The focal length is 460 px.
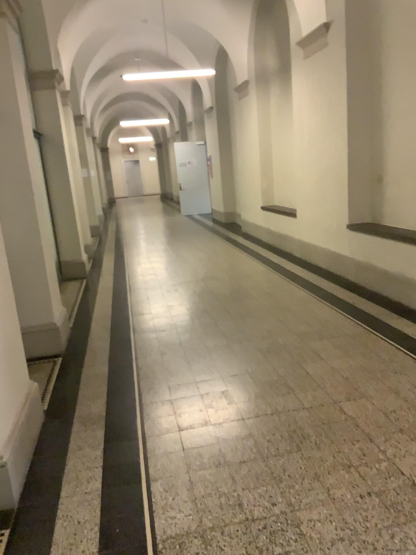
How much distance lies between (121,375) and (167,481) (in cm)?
135

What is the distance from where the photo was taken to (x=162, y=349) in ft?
13.1

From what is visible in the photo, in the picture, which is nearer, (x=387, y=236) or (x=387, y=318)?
(x=387, y=318)

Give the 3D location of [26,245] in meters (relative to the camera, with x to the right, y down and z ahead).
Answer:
(-1.54, -0.22, 3.95)

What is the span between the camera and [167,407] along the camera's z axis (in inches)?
119

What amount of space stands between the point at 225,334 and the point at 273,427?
1583 mm

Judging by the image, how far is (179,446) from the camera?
259 cm

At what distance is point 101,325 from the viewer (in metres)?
4.72

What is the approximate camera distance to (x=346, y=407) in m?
2.85

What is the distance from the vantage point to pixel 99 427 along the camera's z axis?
2.89m

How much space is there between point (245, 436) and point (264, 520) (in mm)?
640

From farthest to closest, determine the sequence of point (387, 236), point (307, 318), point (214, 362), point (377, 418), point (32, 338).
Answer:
point (387, 236), point (307, 318), point (32, 338), point (214, 362), point (377, 418)

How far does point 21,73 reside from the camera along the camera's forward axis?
3.92 meters

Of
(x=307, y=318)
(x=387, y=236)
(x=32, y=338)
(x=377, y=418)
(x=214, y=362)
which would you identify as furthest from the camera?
(x=387, y=236)

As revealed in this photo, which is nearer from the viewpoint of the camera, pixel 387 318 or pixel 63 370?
pixel 63 370

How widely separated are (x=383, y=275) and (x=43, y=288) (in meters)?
3.44

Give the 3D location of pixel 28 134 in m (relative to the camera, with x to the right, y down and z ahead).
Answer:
(-1.48, -1.13, 3.85)

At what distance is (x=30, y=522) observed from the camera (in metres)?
2.12

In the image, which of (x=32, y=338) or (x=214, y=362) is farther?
(x=32, y=338)

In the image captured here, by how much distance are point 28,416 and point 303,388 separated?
1742mm

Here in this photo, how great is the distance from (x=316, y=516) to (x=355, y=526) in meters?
0.16

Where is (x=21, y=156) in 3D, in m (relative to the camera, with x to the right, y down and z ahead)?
(-1.53, -0.95, 3.83)

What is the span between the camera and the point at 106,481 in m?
2.34
